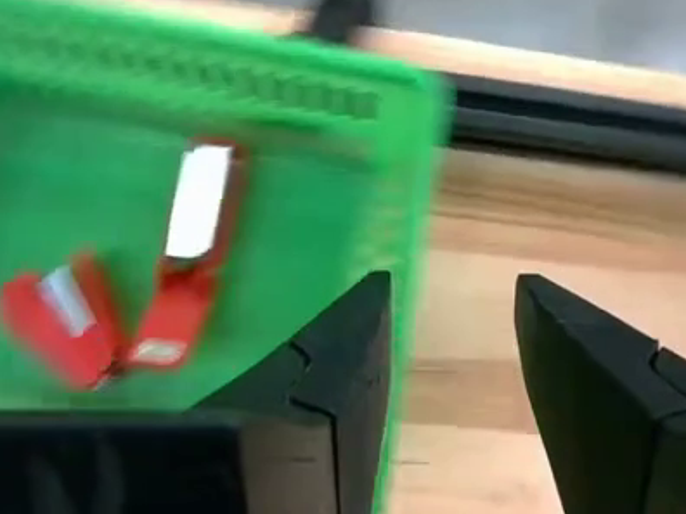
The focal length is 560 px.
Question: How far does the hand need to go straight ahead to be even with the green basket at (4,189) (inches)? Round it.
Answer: Approx. 3 in.

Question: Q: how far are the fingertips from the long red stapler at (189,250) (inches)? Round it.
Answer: Approx. 4 in.

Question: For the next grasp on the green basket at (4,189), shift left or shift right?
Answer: Left.

